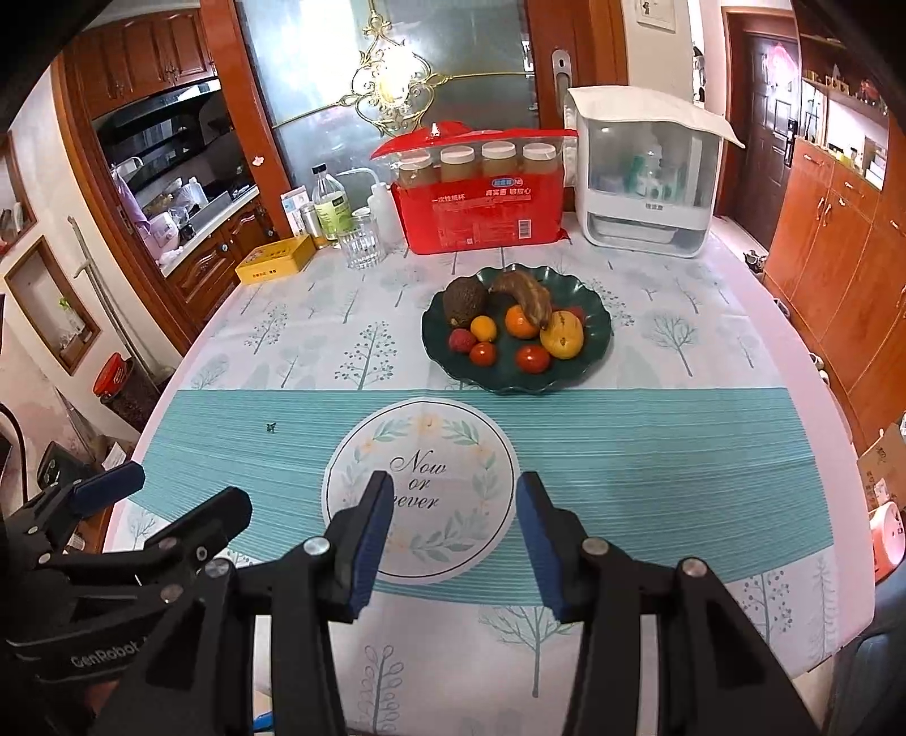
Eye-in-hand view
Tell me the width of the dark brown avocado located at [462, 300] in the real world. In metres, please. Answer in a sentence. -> The dark brown avocado located at [462, 300] is roughly 0.065 metres across.
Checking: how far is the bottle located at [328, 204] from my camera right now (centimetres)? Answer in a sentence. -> From where the picture was taken, the bottle located at [328, 204] is about 61.7 centimetres away.
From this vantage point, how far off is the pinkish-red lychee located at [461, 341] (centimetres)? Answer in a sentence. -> The pinkish-red lychee located at [461, 341] is at a depth of 40.9 centimetres.
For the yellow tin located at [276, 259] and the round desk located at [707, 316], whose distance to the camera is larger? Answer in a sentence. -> Given the yellow tin located at [276, 259] and the round desk located at [707, 316], the farther one from the lens is the yellow tin.
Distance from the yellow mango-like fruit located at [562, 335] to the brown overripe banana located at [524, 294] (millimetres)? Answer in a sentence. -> The distance of the brown overripe banana located at [524, 294] from the yellow mango-like fruit located at [562, 335] is about 64 millimetres.
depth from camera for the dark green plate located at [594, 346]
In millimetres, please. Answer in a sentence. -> The dark green plate located at [594, 346] appears at a camera distance of 383 millimetres.
